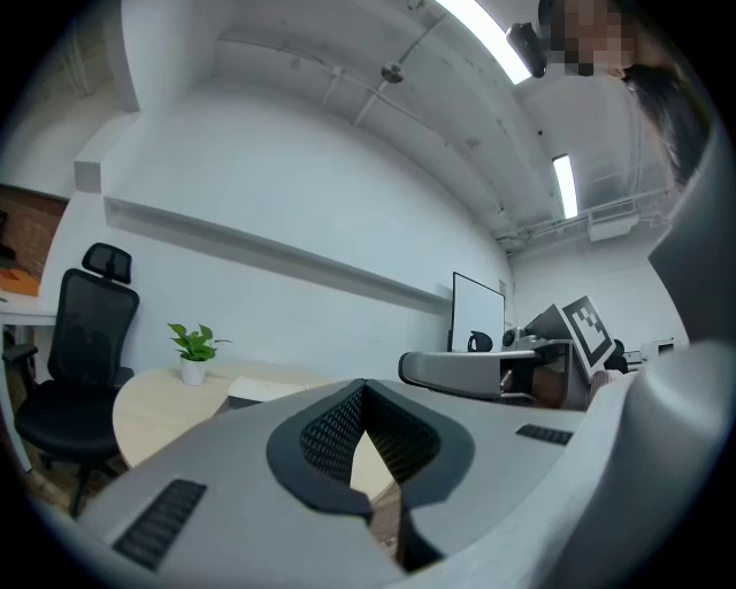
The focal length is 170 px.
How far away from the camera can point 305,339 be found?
1.104m

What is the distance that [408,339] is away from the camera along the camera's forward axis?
1.548 m

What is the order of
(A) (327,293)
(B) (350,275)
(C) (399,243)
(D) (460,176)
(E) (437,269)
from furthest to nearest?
1. (D) (460,176)
2. (E) (437,269)
3. (C) (399,243)
4. (B) (350,275)
5. (A) (327,293)

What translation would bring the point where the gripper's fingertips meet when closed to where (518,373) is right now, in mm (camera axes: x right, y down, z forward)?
(102, 6, -16)

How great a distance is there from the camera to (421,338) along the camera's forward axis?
1.634 metres

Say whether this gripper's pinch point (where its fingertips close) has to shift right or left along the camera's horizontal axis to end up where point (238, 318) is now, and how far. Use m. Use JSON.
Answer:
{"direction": "left", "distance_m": 0.778}

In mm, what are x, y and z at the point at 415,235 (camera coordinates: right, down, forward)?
(485, -541, 1604)

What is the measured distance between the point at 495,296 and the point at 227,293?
268.9 cm

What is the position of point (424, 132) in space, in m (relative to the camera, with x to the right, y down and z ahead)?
(0.664, -1.774, 1.489)

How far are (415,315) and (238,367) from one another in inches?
57.33

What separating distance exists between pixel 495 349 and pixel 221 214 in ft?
9.328

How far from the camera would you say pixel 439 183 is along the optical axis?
6.871 ft

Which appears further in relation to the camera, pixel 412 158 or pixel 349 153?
pixel 412 158

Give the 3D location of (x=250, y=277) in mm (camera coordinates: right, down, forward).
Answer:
(-727, -83, 978)

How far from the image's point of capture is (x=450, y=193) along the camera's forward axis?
2.192 metres

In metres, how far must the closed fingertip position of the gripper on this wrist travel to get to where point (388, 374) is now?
1.451

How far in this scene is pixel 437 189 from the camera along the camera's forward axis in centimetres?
202.3

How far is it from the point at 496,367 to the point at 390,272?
1.283 metres

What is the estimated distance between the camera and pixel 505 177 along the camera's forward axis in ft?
6.133

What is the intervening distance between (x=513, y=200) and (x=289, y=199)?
331.1cm

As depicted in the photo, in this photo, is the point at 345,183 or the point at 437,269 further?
the point at 437,269

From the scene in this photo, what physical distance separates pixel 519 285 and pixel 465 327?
2869mm

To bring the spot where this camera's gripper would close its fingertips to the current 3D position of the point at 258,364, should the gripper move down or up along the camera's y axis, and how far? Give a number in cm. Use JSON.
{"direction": "down", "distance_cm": 39.8}

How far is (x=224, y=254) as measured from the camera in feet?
2.985

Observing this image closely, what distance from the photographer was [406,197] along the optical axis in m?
1.633

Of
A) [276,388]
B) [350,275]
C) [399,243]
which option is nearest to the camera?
[276,388]

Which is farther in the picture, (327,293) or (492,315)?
(492,315)
